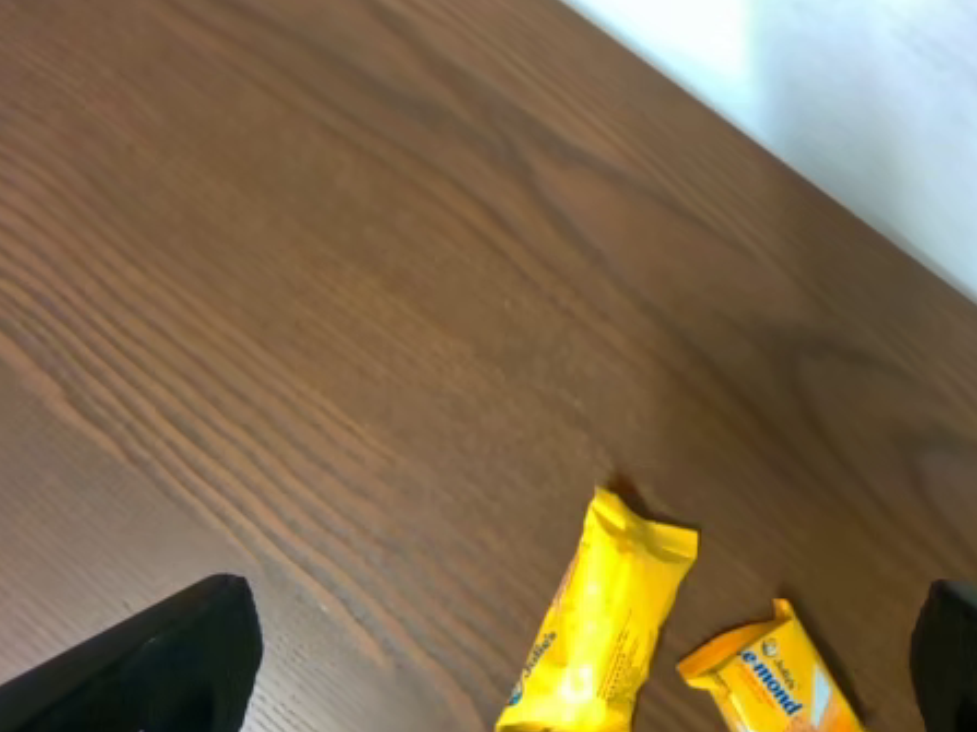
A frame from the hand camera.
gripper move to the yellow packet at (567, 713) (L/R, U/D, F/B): left by 5 millimetres, down by 202 millimetres, forward by 140 millimetres
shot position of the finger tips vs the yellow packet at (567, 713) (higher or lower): higher
